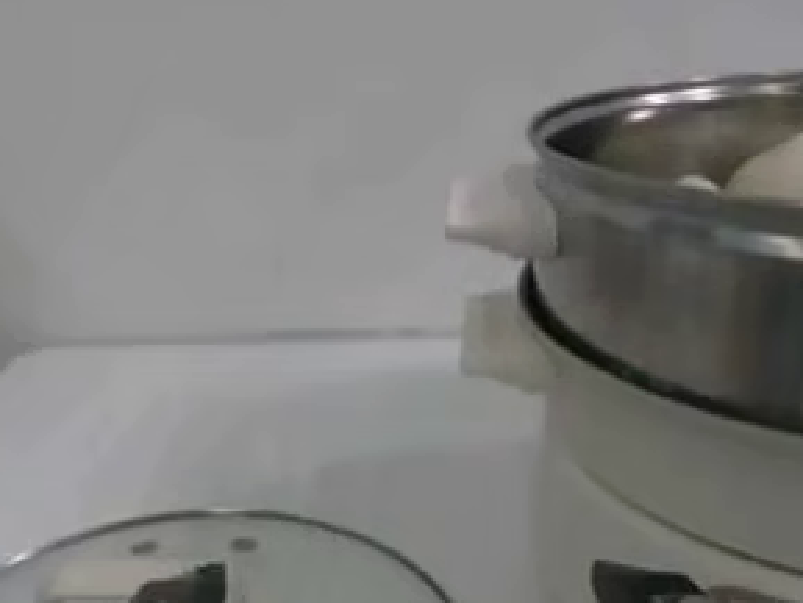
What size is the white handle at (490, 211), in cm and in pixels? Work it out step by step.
True size ≈ 4.3 cm
Opposite edges: (448, 211), (554, 211)
Size in pixels = 554 - 448 = 106 px
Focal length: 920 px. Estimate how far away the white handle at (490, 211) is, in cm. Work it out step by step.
Distance = focal length × true size / size in pixels = 920 × 4.3 / 106 = 37.3 cm
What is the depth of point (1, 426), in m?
0.65
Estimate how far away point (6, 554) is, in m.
0.51
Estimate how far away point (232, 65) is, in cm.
67.8
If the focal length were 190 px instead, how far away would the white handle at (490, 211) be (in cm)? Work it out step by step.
Distance = focal length × true size / size in pixels = 190 × 4.3 / 106 = 7.7 cm
